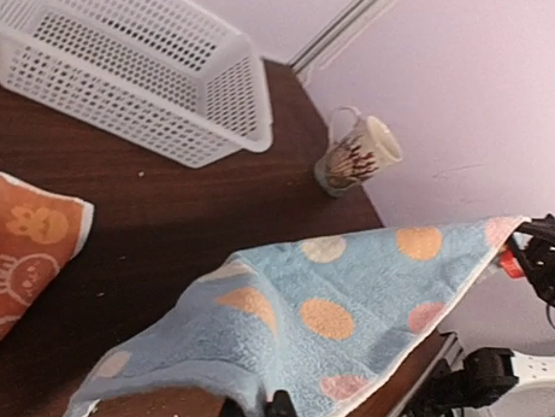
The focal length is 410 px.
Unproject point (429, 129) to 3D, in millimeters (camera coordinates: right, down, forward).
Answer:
(321, -164, 805)

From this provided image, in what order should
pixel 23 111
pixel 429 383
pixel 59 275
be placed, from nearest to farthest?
pixel 59 275, pixel 23 111, pixel 429 383

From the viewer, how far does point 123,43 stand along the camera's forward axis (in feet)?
1.74

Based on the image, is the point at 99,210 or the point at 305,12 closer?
the point at 99,210

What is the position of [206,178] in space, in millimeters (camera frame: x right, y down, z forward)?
(-92, -38, 520)

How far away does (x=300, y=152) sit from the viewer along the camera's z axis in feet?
2.40

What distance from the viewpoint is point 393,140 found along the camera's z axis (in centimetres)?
70.2

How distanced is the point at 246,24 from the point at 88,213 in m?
0.56

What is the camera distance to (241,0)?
68.7 cm

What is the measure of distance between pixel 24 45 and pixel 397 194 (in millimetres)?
752

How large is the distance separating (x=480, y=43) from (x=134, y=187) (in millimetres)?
715

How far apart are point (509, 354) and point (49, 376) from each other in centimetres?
62.4

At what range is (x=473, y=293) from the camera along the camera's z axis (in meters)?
0.78

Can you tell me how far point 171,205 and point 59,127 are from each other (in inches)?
6.19

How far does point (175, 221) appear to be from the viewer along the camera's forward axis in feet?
1.46

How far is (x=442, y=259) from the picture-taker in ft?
1.03

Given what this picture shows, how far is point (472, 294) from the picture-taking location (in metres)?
0.78

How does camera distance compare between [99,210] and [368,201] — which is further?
[368,201]

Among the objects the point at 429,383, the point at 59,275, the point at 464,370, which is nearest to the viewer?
the point at 59,275

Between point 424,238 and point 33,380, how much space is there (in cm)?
33.4

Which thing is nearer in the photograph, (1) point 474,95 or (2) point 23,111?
(2) point 23,111

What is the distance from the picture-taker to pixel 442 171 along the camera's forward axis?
31.27 inches

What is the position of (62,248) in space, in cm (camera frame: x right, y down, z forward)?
(-18.5, 3.6, 31.5)
